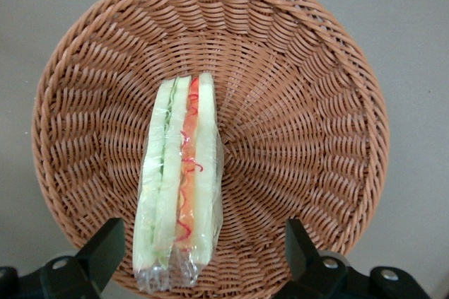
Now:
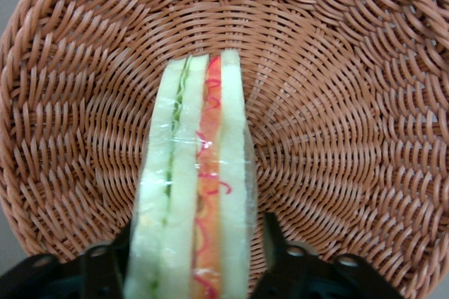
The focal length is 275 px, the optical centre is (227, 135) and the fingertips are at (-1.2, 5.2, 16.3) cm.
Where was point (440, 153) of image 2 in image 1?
[357, 144]
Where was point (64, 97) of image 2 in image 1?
[85, 108]
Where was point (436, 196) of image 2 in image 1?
[356, 175]
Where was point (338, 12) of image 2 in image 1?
[283, 44]
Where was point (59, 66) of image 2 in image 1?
[82, 86]
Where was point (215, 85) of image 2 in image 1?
[195, 98]
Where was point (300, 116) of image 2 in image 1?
[260, 119]
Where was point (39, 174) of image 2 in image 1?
[67, 166]
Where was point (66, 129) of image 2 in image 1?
[86, 132]
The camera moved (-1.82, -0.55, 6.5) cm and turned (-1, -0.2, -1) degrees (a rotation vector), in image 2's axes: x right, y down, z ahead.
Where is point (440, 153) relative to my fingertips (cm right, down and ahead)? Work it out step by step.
Match in image 1: (357, 144)
Lens distortion: small
With the camera's turn undone = (357, 144) rotated by (1, 0.2, 1) degrees = (358, 141)
Disparity in x = 358 - 440 = -82 px
Pixels from centre = 358 - 227 = 131 px
Depth = (focal length * move right - pixels from centre * move ahead) / disparity = (275 * (-1.82) - 131 * 6.5) / (-82) = (-500.5 - 851.5) / (-82) = -1352 / (-82) = 16.5 cm
Right of the camera = (x - centre x) * depth / focal length = (440 - 227) * 16.5 / 275 = 12.8 cm
Down from the camera = (y - centre y) * depth / focal length = (153 - 135) * 16.5 / 275 = 1.1 cm
From the fingertips = (right, down, depth) - fingertips = (12.8, 1.1, 16.5) - (-1.2, 5.2, 16.3) = (14.0, -4.1, 0.2) cm
Would the fingertips close on that exact spot? no
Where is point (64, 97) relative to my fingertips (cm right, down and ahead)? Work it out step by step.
Match in image 1: (85, 108)
Lens distortion: small
With the camera's turn undone = (85, 108) rotated by (1, 0.2, 1) degrees = (86, 101)
Disparity in x = 86 - 64 = 22 px
Pixels from centre = 86 - 227 = -141 px
Depth = (focal length * move right - pixels from centre * move ahead) / disparity = (275 * (-1.82) - (-141) * 6.5) / 22 = (-500.5 - (-916.5)) / 22 = 416 / 22 = 18.9 cm
Right of the camera = (x - centre x) * depth / focal length = (64 - 227) * 18.9 / 275 = -11.2 cm
Down from the camera = (y - centre y) * depth / focal length = (97 - 135) * 18.9 / 275 = -2.6 cm
From the fingertips = (right, down, depth) - fingertips = (-11.2, -2.6, 18.9) - (-1.2, 5.2, 16.3) = (-10.0, -7.8, 2.6) cm
Would the fingertips close on that exact spot? no
